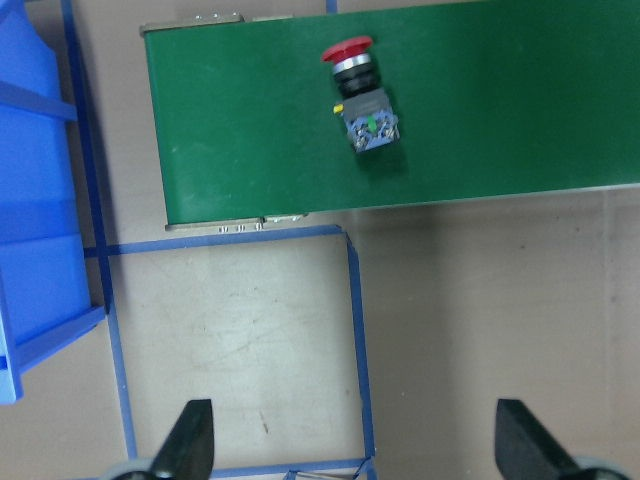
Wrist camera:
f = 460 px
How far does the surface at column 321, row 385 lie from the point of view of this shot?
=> 0.456 m
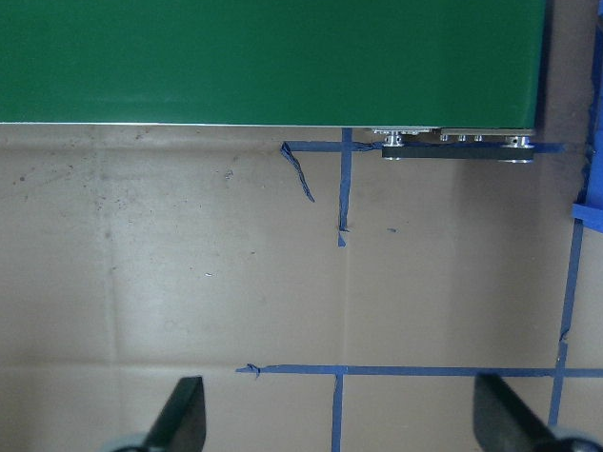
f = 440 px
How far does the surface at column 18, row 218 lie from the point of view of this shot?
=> 0.460 m
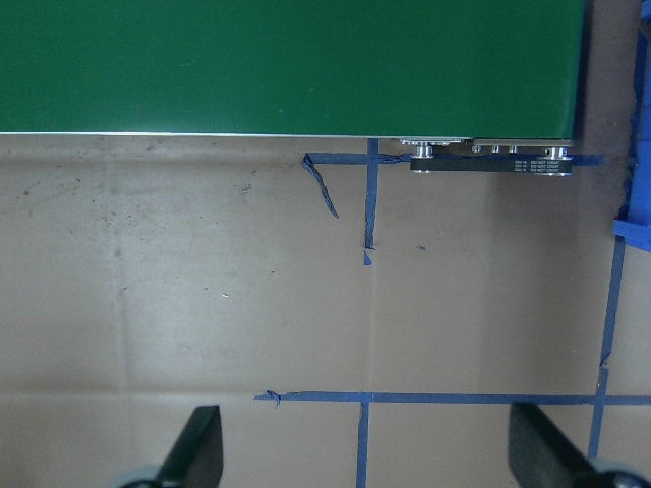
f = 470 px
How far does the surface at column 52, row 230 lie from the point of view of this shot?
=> 0.454 m
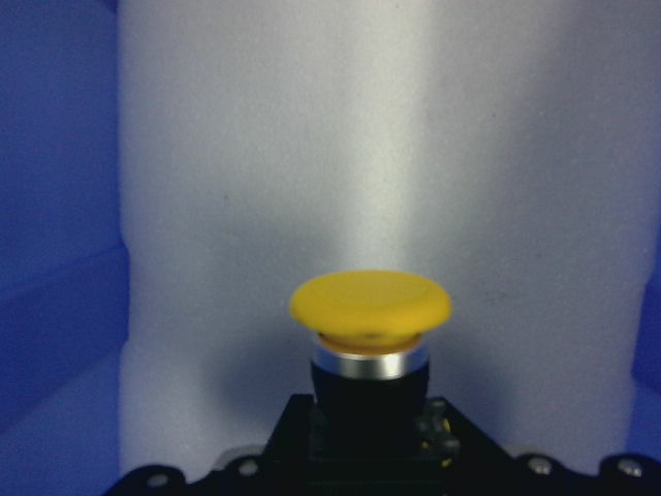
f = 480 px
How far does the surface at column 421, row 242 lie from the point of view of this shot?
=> 0.166 m
